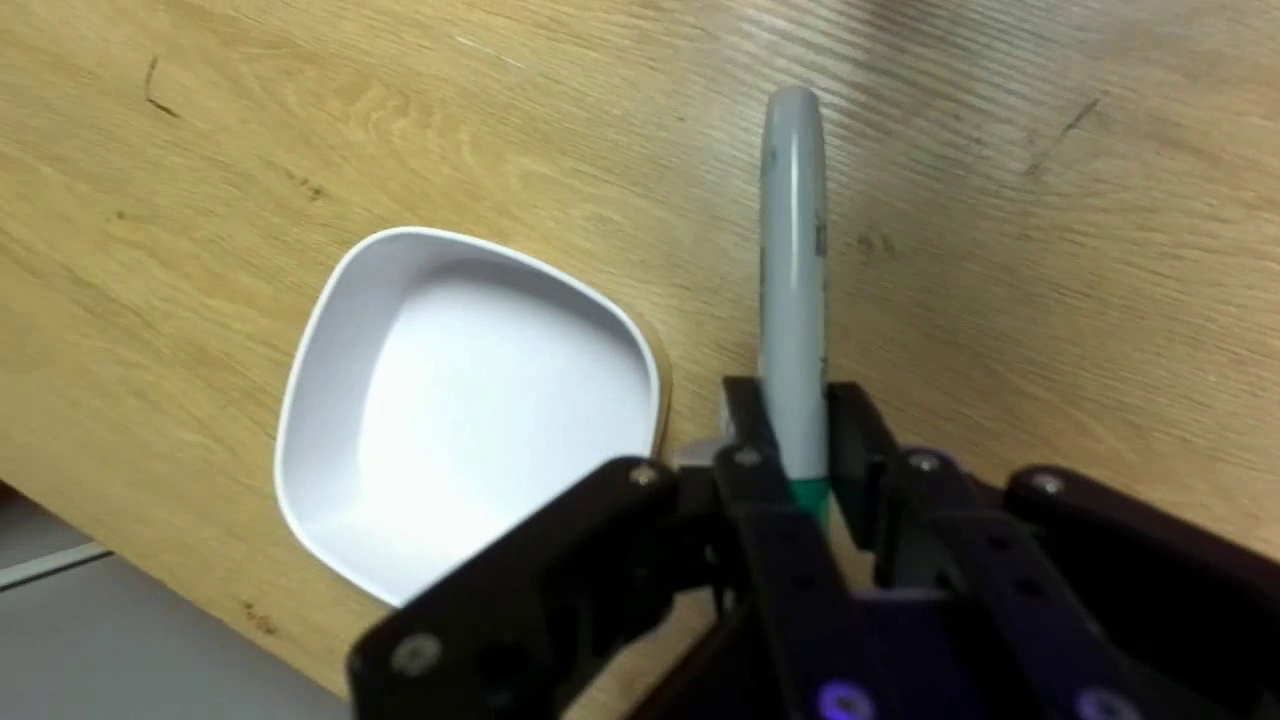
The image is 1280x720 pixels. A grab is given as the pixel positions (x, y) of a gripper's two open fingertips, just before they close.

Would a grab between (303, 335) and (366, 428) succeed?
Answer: Yes

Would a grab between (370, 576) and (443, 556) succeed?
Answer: No

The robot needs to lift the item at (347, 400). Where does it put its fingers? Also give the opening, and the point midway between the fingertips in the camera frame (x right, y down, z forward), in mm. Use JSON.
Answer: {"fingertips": [[486, 287], [509, 209]], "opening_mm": 39, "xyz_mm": [-71, -55, 354]}

